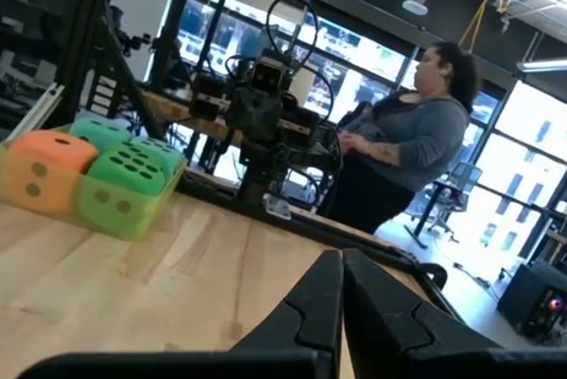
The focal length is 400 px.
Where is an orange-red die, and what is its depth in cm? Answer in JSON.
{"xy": [45, 162], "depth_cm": 44.9}
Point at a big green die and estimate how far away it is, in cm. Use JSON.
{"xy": [99, 131], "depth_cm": 60.9}
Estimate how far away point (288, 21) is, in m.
4.60
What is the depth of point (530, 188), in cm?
501.9
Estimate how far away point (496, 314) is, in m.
3.45
